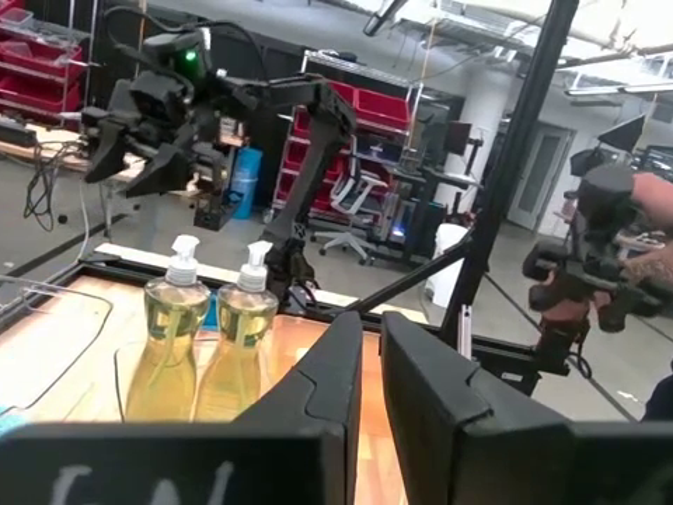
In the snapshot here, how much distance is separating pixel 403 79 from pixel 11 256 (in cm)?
386.4

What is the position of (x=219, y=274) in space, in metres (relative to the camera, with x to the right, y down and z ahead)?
(-0.256, 0.048, 0.991)

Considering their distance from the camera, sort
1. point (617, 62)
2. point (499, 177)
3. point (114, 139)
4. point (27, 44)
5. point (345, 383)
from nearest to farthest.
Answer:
point (345, 383) < point (114, 139) < point (499, 177) < point (27, 44) < point (617, 62)

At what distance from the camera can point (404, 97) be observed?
4697 millimetres

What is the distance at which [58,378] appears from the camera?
566mm

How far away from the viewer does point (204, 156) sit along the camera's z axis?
0.536 m

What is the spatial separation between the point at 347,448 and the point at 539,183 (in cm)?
599.7

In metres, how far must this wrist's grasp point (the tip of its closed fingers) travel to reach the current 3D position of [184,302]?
0.345

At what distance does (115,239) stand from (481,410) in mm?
3608

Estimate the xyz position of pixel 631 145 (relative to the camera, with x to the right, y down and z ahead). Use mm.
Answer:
(2992, -1087, 4602)

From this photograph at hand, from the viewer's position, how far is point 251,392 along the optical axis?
480 millimetres

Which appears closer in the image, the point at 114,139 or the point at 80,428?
the point at 80,428

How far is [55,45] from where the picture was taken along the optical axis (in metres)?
4.078

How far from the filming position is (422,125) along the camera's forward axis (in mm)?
4691

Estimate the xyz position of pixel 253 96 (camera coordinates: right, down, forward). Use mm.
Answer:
(-118, -221, 641)

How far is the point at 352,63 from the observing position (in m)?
4.557

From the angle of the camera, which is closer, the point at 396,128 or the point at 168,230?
the point at 168,230

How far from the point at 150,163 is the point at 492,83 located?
5.264 meters

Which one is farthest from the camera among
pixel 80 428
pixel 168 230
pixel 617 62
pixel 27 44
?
pixel 617 62

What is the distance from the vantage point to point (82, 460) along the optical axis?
3.4cm

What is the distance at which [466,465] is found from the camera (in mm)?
58

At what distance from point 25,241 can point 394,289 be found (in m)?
2.914

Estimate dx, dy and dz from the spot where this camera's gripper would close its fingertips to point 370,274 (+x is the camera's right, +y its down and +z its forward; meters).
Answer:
(0.289, 0.170, 3.851)

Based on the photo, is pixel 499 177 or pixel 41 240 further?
pixel 41 240

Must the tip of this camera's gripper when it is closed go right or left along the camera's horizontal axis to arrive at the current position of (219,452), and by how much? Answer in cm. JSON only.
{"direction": "left", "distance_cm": 1.8}

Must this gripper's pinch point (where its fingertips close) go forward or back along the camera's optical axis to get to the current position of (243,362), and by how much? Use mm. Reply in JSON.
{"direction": "forward", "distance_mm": 360}

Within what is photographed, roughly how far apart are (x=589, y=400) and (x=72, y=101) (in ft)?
16.234
